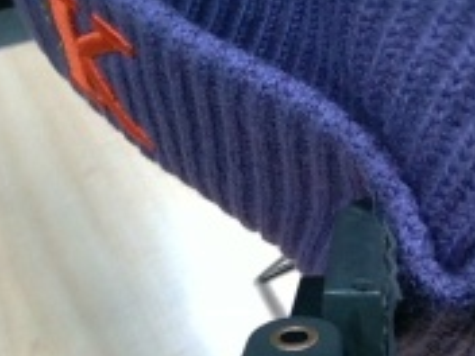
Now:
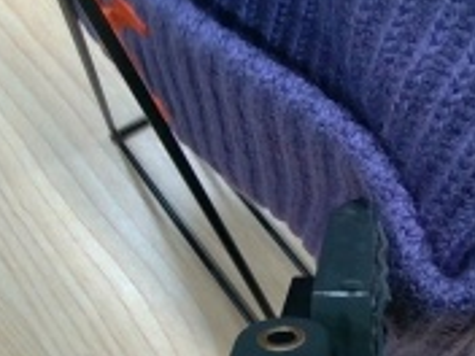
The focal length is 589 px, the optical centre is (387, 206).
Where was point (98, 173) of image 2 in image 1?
[242, 308]
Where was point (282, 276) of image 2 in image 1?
out of view
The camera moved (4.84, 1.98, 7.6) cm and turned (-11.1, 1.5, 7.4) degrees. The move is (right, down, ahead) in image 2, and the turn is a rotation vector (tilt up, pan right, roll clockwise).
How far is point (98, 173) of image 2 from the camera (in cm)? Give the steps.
Same point in image 1: (242, 308)
Lens distortion: small
Without the rotation = (242, 308) rotated by (11.1, -1.5, -7.4) degrees = (235, 212)
Parallax in x = 235 - 98 = 137 px
Pixels from centre = 235 - 387 = -152 px
Depth = (focal length * move right - pixels from centre * move ahead) / parallax = (589 * 4.84 - (-152) * 7.6) / 137 = (2850.76 - (-1155.2)) / 137 = 4005.96 / 137 = 29.2 cm
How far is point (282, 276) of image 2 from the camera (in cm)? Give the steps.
Same point in image 1: out of view, so can't triangulate
Depth ≈ 26.8 cm
